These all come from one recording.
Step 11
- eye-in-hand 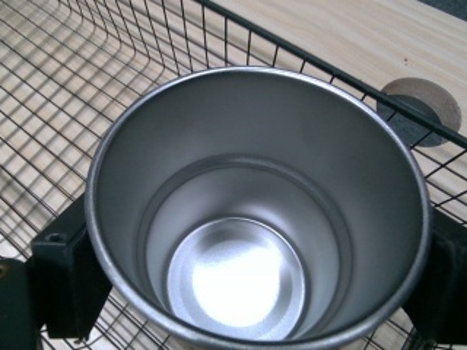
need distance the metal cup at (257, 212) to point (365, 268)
4.6 cm
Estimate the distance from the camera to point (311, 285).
10.8 cm
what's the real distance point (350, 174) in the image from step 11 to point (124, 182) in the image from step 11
6.2 cm
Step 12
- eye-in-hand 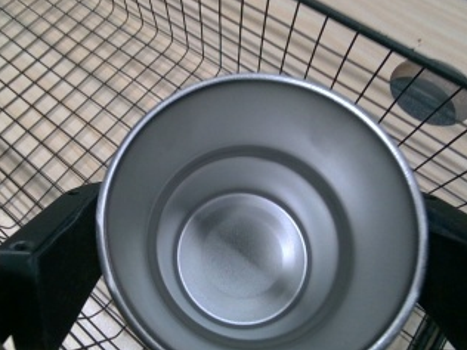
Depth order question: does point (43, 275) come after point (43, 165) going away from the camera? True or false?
False
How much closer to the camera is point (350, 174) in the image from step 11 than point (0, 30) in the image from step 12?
11.6 cm
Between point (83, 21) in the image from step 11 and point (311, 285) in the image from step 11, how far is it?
23.5 cm
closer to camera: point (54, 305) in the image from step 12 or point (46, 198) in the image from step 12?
Point (54, 305) in the image from step 12
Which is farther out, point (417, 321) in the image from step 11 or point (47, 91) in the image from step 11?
Point (47, 91) in the image from step 11
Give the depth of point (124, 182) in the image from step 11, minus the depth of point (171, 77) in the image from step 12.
-11.4 cm
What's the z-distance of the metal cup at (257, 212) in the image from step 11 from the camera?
12.2 cm
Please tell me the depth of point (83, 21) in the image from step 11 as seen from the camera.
22.6 cm
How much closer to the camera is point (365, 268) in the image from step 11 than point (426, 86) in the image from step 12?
11.8 cm
